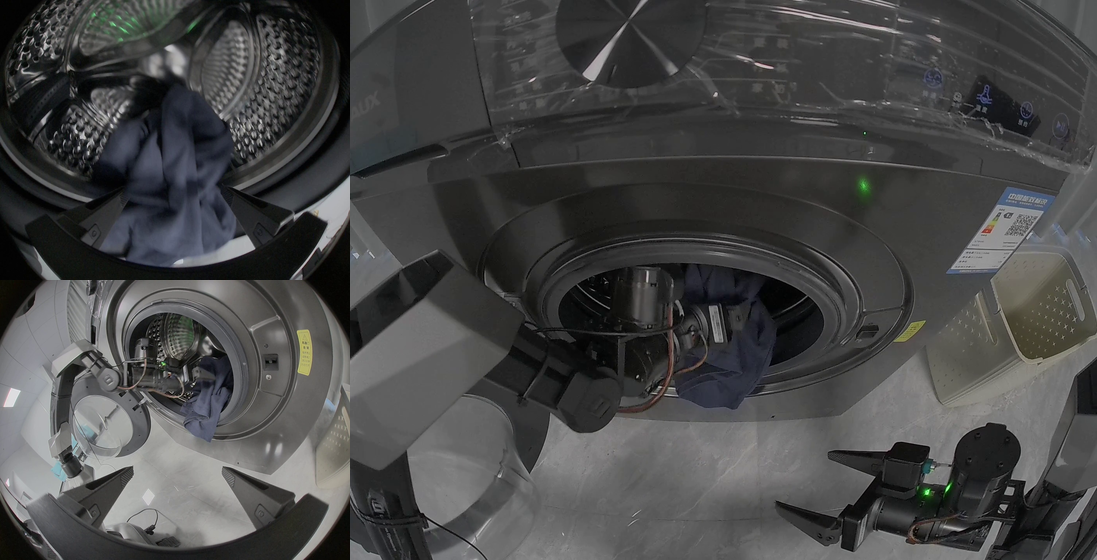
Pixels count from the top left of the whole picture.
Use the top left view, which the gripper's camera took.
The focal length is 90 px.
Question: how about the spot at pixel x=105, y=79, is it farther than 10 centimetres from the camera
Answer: Yes.

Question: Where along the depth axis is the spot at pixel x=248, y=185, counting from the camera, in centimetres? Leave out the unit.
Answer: 11.6

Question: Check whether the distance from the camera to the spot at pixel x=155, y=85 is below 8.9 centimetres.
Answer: No.

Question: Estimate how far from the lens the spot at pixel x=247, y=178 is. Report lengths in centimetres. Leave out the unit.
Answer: 12.1

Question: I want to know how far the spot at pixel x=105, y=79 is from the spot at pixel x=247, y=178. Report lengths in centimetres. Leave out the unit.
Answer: 33.1

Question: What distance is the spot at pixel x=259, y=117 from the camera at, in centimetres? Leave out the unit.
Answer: 20.0

